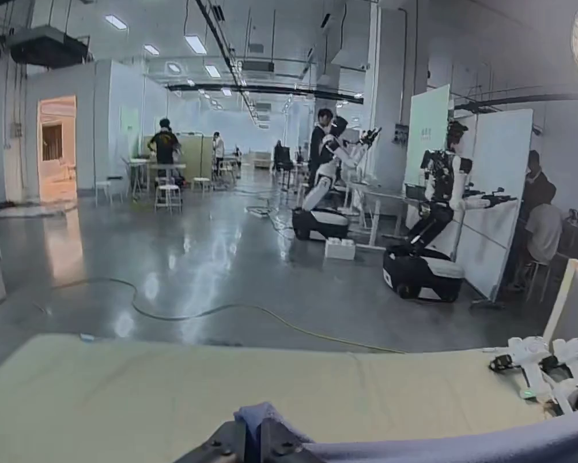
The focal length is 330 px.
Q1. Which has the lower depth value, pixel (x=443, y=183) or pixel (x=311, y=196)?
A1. Looks like pixel (x=443, y=183).

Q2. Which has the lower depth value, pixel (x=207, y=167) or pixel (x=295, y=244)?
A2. Looks like pixel (x=295, y=244).

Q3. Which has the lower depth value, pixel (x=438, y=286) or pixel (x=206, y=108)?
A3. Looks like pixel (x=438, y=286).

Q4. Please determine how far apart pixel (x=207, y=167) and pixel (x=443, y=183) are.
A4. Roughly 4.75m.

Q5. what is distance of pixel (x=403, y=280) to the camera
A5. 2.60m.

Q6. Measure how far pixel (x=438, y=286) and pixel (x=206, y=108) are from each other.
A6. They're about 5.83m apart.

